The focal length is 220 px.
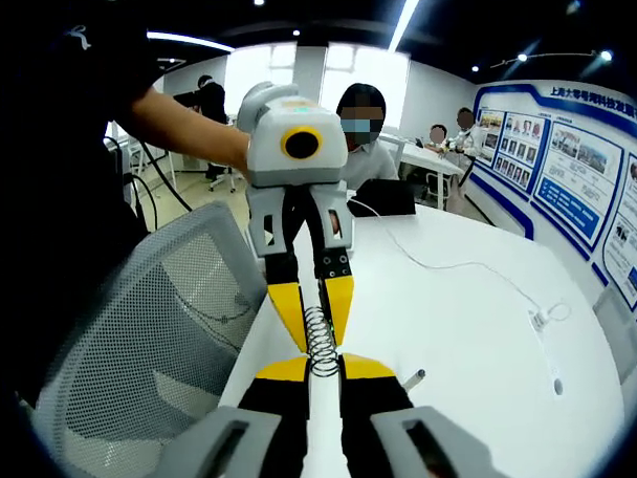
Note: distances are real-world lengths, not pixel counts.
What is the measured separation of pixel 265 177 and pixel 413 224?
546 mm

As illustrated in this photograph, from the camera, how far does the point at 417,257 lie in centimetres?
46.9

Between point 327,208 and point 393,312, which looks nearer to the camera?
point 327,208

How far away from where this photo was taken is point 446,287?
389 mm

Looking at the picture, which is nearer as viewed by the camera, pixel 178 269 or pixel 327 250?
pixel 327 250

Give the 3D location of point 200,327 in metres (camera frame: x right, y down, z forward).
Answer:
(-0.162, 0.118, 0.254)

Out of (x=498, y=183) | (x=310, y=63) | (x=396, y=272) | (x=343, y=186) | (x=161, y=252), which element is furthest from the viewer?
(x=310, y=63)

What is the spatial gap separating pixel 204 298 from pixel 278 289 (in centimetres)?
18.3

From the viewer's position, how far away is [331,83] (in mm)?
3686

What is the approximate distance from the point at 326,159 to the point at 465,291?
16.17 inches

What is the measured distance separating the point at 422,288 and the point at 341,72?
4.687m

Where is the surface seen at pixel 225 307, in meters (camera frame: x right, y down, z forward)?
(-0.140, 0.101, 0.300)

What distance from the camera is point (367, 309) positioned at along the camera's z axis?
0.336 metres

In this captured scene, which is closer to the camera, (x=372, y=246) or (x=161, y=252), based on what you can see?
(x=161, y=252)

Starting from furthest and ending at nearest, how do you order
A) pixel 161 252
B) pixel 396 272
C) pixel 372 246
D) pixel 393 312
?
pixel 372 246
pixel 396 272
pixel 393 312
pixel 161 252

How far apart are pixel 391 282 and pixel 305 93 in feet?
15.472

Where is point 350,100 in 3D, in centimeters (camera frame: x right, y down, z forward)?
(12.6, -57.8, 78.0)

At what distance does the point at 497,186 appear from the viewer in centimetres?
251.9

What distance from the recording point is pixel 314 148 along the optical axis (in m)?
0.146

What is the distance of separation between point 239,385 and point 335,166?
10.33 inches

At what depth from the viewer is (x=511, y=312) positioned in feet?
1.068

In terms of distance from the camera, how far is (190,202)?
7.749 ft

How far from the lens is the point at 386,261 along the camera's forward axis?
0.448 meters
